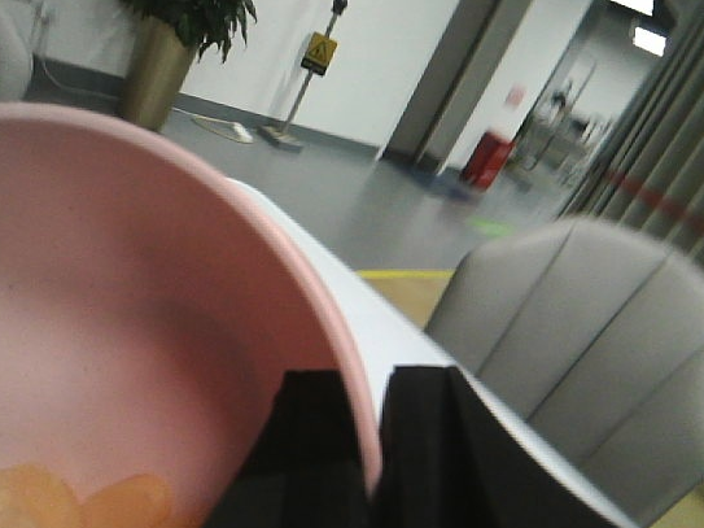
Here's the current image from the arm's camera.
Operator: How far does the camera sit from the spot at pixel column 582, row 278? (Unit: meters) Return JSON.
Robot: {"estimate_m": 1.094}
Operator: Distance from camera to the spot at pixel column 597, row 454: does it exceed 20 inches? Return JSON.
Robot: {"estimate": true}
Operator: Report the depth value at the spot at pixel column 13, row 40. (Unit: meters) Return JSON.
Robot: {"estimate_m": 0.867}
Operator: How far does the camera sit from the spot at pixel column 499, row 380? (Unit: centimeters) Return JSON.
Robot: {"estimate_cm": 112.9}
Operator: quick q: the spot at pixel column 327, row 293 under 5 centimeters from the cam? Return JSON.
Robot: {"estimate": false}
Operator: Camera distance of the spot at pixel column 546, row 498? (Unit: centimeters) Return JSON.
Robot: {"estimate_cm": 7.8}
